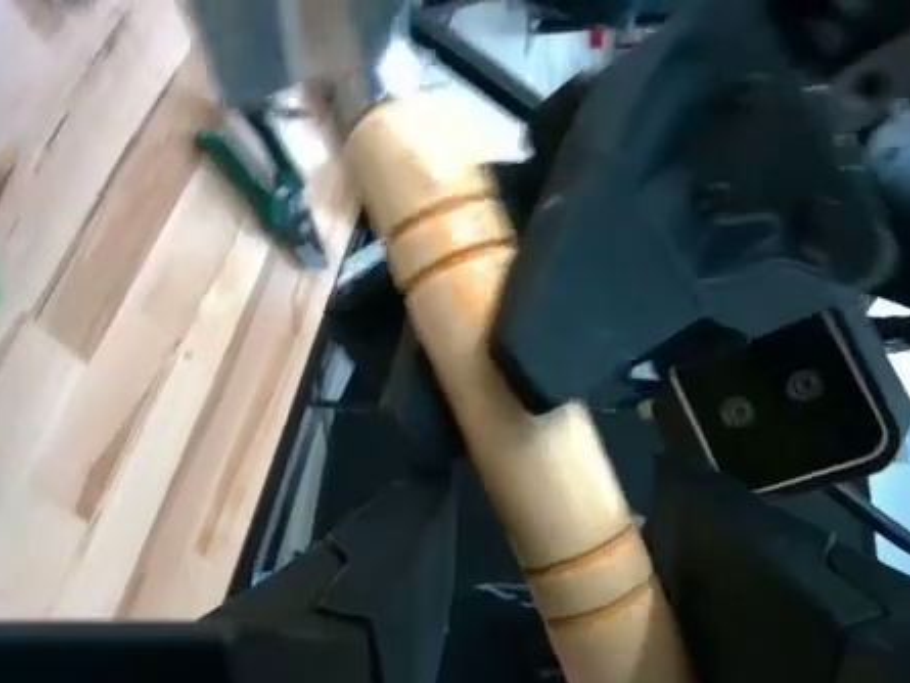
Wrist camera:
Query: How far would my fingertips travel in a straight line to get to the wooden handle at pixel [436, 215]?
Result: Roughly 4.8 cm.
